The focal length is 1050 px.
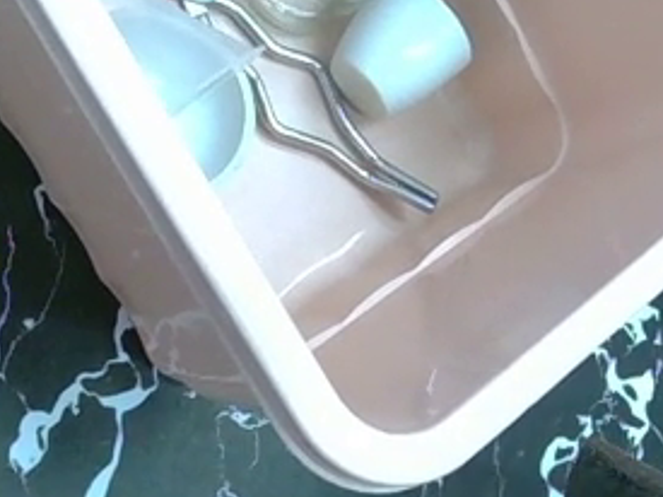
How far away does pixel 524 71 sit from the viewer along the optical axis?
1.298 feet

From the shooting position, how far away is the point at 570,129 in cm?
38.9

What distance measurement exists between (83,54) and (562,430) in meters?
0.291

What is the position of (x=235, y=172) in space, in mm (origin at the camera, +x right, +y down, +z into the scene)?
(-35, -27, 374)

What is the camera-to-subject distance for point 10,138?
1.109ft

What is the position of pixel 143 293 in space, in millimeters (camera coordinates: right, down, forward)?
(-56, 14, 308)

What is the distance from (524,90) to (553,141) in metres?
0.022

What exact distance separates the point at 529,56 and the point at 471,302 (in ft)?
0.422

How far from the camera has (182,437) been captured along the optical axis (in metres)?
0.352

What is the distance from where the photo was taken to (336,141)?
1.295 feet

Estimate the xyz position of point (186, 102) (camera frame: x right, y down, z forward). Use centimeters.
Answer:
(-4.7, -4.7, 33.9)

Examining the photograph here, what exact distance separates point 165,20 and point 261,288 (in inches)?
5.90

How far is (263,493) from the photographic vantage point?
364 millimetres

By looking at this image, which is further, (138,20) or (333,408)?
(138,20)

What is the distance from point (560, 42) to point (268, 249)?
12.7cm

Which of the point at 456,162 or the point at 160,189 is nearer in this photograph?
the point at 160,189

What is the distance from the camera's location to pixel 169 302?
0.293 metres

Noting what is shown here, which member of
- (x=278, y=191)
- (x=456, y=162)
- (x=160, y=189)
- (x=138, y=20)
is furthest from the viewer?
(x=456, y=162)

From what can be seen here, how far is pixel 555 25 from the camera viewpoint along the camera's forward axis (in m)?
0.380

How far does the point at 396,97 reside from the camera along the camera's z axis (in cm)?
37.9

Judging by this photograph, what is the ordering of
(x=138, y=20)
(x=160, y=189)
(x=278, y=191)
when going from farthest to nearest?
(x=278, y=191) → (x=138, y=20) → (x=160, y=189)

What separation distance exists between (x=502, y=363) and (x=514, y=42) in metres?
0.182

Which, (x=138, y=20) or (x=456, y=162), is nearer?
(x=138, y=20)
